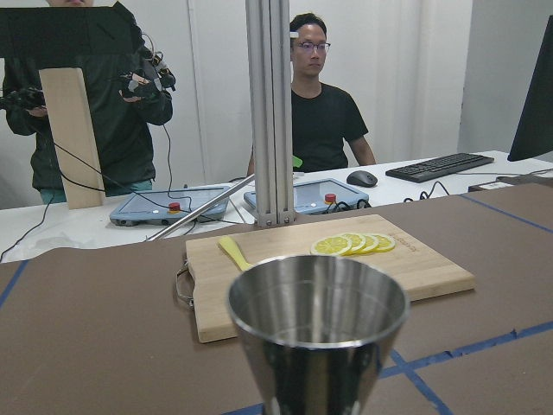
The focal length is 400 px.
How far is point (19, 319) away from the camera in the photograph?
46.4 cm

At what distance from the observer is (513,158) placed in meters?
0.95

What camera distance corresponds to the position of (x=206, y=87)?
245.5cm

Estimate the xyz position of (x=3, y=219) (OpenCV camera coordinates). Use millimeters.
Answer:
(-770, 27, 1129)

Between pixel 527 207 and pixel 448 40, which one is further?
pixel 448 40

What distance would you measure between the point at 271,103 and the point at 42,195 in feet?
3.85

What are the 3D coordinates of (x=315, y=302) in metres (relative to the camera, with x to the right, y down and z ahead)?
(0.015, 0.036, 0.158)

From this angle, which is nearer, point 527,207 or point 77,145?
point 527,207

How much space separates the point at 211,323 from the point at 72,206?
953mm

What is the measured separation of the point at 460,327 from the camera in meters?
0.42

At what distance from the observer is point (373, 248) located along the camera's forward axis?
0.55 m

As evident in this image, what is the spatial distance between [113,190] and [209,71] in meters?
1.27

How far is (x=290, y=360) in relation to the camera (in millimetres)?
110

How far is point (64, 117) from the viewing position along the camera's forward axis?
1.11 metres

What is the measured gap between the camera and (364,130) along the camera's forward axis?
1958 millimetres

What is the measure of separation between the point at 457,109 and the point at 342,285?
248.0cm

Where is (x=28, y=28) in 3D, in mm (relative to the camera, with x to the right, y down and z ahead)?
(-635, -465, 1021)

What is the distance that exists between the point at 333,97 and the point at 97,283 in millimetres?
1568

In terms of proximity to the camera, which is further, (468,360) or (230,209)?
(230,209)

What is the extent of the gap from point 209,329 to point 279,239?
0.23 meters

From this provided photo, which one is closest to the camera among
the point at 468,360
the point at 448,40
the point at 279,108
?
the point at 468,360

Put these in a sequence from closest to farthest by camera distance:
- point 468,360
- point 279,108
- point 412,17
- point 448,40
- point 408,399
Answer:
point 408,399
point 468,360
point 279,108
point 448,40
point 412,17

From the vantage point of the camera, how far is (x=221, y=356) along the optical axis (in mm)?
390
